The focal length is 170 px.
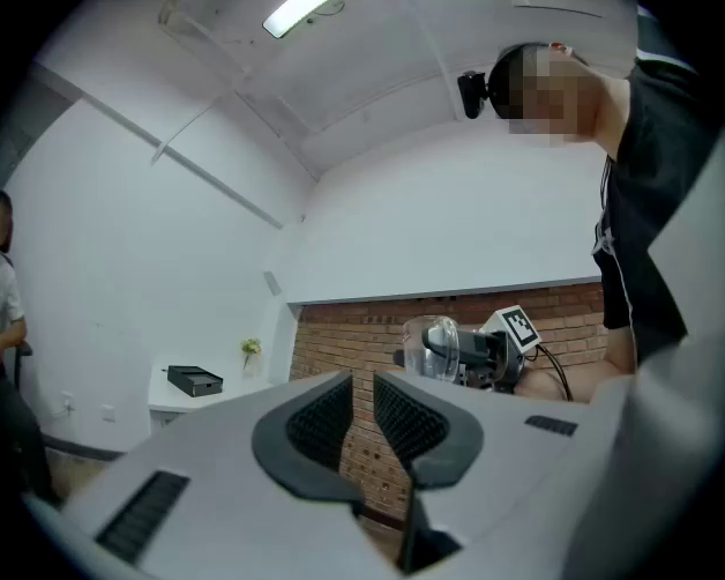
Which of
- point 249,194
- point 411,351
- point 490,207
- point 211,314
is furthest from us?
point 249,194

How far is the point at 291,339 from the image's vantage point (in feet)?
4.65

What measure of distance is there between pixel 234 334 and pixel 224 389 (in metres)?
0.43

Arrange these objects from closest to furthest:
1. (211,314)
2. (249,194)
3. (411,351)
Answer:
(411,351)
(211,314)
(249,194)

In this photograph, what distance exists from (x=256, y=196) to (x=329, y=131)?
108.7 centimetres

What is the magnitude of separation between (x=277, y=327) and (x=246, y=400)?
1.43 m

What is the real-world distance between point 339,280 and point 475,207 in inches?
38.19

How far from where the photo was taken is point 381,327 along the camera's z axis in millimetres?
1063

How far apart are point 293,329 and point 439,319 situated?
1471 millimetres

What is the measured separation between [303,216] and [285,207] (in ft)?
0.75

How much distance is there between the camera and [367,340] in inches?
42.53

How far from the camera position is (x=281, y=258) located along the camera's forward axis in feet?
4.62

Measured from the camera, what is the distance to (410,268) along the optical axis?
94.8 centimetres

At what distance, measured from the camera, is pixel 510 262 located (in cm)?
68.5

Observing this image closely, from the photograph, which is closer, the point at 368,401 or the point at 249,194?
the point at 368,401

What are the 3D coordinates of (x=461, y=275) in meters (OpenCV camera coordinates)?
(0.490, -0.072, 0.796)

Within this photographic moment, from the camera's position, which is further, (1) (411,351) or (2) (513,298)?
(2) (513,298)

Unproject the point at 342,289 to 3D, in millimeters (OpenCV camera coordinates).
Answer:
(-134, -4, 1143)

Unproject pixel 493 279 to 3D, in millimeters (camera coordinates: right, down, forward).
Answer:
(619, -52, 709)

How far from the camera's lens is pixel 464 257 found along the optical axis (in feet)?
2.67

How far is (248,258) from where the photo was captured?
4.250 ft

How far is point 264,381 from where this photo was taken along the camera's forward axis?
116.5cm

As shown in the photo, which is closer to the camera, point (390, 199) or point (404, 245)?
point (404, 245)
